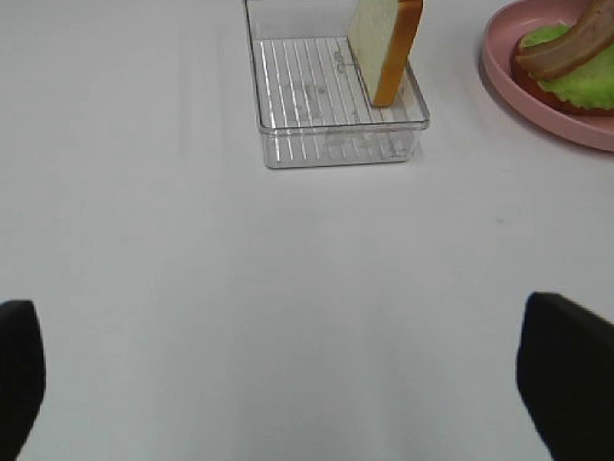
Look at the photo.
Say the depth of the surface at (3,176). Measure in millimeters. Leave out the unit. 453
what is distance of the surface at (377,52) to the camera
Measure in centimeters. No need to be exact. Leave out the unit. 50
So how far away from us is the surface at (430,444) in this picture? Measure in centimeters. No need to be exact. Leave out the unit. 36
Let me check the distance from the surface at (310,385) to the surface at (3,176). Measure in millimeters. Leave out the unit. 285
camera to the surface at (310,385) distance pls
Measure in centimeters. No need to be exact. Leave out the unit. 37
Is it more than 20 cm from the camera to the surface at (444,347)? Yes.
